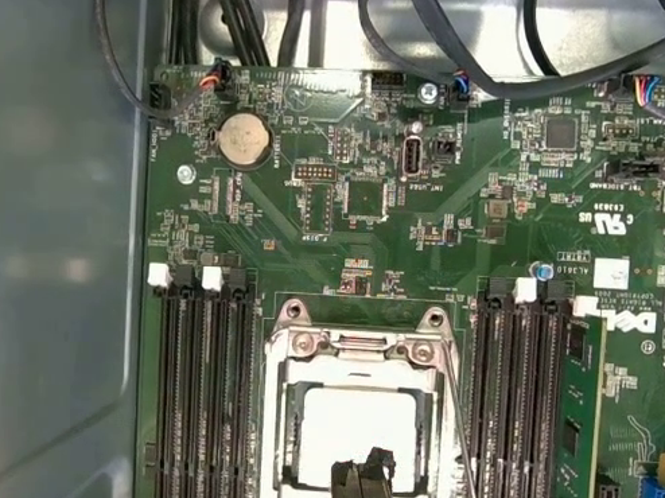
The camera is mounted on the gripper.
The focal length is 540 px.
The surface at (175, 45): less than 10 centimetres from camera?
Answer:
No.
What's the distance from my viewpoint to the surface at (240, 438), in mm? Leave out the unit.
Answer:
213
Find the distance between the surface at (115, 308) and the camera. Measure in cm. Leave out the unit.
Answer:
20.1
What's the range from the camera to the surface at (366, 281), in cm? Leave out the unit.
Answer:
21.3
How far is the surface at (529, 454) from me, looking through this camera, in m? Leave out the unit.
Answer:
0.205
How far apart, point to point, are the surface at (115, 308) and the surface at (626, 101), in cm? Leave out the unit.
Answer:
21.2
